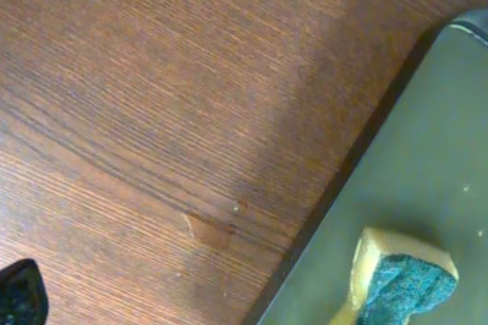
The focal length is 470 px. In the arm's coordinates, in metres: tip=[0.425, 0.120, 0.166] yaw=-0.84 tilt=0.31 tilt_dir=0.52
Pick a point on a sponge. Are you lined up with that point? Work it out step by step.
Sponge: pixel (404, 273)
Spot straight below the gripper: (258, 128)
Gap right in the image ≈ 0.079 m
Gap up in the image ≈ -0.075 m
Image right, in the arm's axes = (cos(yaw), sin(yaw)) = (cos(-0.84), sin(-0.84)) = (0.667, -0.745)
Image up, in the arm's axes = (-sin(yaw), cos(yaw)) = (0.745, 0.667)
Move = gap right × image right + gap up × image up = 0.079 × (0.667, -0.745) + (-0.075) × (0.745, 0.667) = (-0.003, -0.109) m
New position = tip + move = (0.425, 0.120) + (-0.003, -0.109) = (0.422, 0.011) m
Distance to move = √((-0.003)² + (-0.109)²) = 0.109 m
Lined up (within 0.02 m)? 0.109 ≥ 0.02, so no
